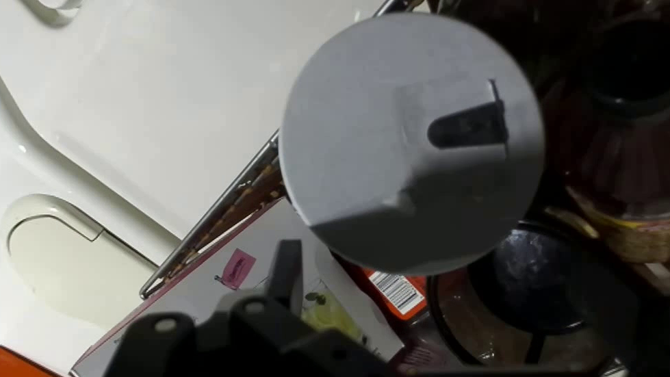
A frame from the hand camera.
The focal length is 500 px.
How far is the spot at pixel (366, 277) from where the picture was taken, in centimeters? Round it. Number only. 31
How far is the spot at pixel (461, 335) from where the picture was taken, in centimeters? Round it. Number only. 26
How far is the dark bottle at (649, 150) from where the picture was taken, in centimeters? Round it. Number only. 17
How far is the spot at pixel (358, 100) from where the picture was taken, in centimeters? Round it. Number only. 16
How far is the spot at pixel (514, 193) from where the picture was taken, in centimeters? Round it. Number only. 16
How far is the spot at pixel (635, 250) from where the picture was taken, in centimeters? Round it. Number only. 25
